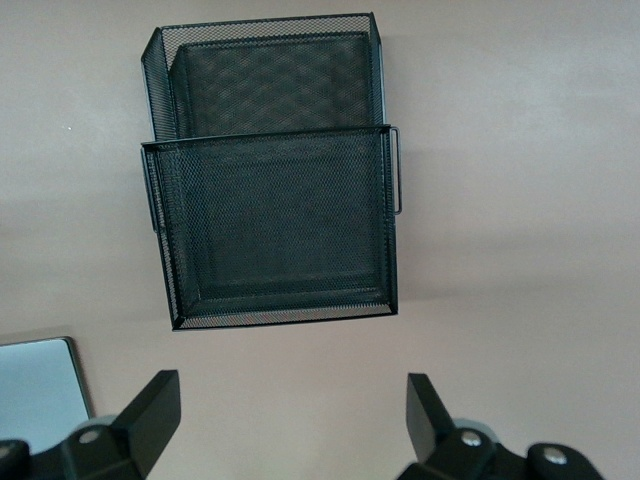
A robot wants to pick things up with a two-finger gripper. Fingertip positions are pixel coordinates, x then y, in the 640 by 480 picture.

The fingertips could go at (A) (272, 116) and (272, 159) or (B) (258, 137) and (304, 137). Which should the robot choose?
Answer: A

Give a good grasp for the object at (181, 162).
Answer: [[263, 152], [264, 126]]

